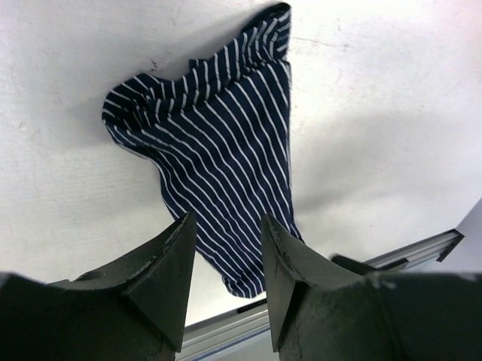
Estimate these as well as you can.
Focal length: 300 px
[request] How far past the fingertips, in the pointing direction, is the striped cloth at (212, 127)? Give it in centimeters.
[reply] Roughly 5.7 cm
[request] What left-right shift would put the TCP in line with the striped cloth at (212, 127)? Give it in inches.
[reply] Left: 0.5 in
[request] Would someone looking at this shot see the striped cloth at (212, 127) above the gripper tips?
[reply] Yes
